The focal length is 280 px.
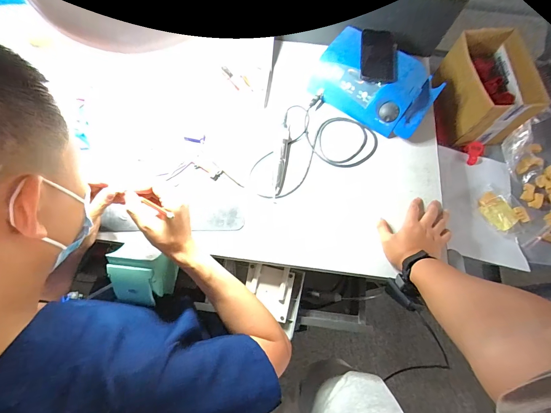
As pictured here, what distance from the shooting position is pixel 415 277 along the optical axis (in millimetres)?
455

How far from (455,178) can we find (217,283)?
0.694 metres

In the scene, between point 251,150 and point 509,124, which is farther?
point 509,124

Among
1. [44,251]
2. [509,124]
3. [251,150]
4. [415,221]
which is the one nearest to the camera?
[44,251]

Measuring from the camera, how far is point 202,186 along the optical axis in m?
0.591

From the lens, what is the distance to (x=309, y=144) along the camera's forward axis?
2.099 ft

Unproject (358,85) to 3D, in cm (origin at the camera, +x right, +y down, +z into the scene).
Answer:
(18.9, -27.5, 63.8)

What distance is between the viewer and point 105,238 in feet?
1.764

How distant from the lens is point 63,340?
28.2 centimetres

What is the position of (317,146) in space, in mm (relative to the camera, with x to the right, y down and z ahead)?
(97, -136, 639)

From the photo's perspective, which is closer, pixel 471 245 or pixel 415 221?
pixel 415 221

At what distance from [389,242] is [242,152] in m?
0.355

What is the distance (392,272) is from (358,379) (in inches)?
11.42

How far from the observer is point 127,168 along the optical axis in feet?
1.893

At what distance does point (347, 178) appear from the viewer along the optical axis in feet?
1.989

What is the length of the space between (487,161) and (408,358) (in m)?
0.974

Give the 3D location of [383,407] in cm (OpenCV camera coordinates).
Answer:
(21.7, 40.5, 56.4)

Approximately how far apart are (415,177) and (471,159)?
288 mm

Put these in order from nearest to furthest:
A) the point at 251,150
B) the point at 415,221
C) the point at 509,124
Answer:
1. the point at 415,221
2. the point at 251,150
3. the point at 509,124

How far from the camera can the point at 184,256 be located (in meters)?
0.449

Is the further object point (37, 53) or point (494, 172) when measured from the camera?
point (494, 172)

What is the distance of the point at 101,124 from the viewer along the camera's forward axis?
59.1 centimetres

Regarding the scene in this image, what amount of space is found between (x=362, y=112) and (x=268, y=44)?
281mm
